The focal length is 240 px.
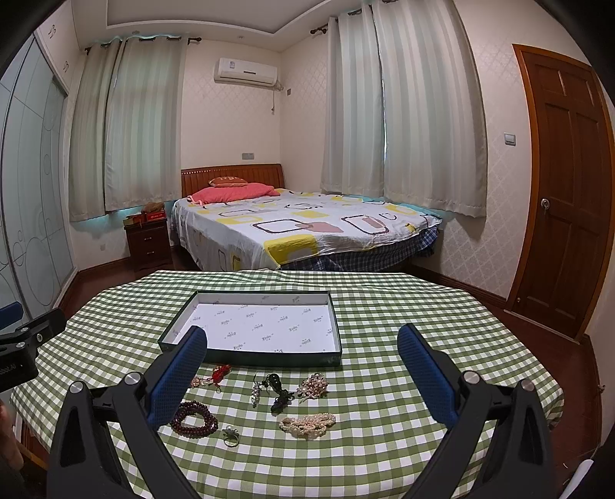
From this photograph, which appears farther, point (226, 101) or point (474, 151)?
point (226, 101)

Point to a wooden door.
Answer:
[564, 192]

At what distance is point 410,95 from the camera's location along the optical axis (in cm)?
137.1

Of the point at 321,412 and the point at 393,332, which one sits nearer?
the point at 321,412

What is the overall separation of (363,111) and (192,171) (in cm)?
193.6

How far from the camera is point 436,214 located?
159.8 cm

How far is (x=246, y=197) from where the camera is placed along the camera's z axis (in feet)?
7.60

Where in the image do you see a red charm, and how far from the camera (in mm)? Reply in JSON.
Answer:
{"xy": [220, 374], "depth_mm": 339}

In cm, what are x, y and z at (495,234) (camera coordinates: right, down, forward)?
(138.6, -20.6, 123.6)

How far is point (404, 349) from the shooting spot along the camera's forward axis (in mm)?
101

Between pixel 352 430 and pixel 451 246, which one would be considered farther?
pixel 451 246

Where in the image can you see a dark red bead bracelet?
[193, 418]

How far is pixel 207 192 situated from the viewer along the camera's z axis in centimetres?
224.5

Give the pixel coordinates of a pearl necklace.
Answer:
(308,423)

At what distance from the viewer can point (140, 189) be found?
2021 mm

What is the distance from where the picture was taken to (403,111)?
1.49m

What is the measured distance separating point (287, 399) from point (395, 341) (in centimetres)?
24.4

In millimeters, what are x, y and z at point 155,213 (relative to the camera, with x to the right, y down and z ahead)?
(-1459, -498, 2023)

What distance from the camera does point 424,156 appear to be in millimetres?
1455

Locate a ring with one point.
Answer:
(231,436)

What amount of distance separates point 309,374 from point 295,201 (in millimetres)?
1726

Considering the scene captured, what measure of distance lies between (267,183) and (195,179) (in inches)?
39.12
